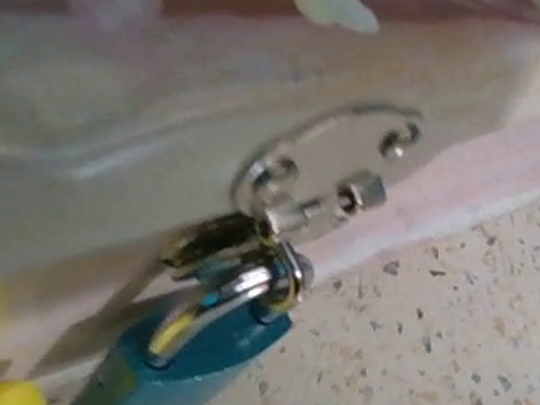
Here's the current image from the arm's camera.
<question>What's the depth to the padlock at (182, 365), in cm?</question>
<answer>10 cm</answer>
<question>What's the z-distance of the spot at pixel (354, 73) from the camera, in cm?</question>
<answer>7 cm</answer>
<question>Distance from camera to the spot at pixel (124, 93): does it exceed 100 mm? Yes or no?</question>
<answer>no</answer>
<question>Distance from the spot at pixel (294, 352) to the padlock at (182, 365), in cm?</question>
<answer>5 cm</answer>
